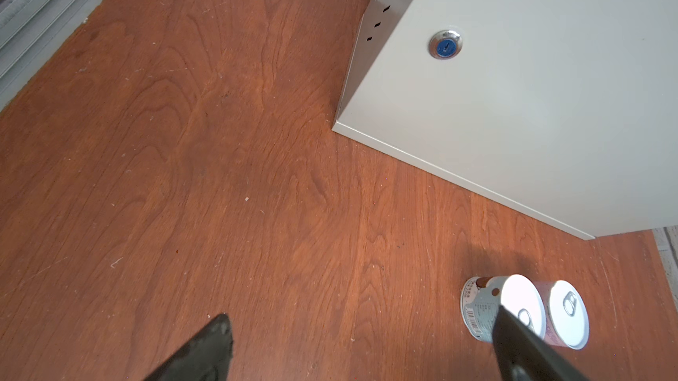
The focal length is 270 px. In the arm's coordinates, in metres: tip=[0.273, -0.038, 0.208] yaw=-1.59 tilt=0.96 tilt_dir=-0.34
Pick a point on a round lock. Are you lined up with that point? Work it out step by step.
Round lock: at (445, 45)
Where the gripper would land if it went straight down: (274, 311)
Gap right in the image ≈ 0.085 m
Gap up in the image ≈ 0.188 m
Image right, in the arm's axes = (cos(yaw), sin(yaw)) = (cos(-1.59), sin(-1.59)) = (-0.019, -1.000)
Image up, in the arm's axes = (-sin(yaw), cos(yaw)) = (1.000, -0.019)
Move = gap right * image right + gap up * image up = 0.085 * (-0.019, -1.000) + 0.188 * (1.000, -0.019) = (0.186, -0.089) m
Target = tip + move = (0.273, -0.038) + (0.186, -0.089) = (0.459, -0.127) m
Length of the move = sqrt(0.186^2 + (-0.089)^2) = 0.206 m
Lined up (within 0.02 m)? 0.206 >= 0.02, so no
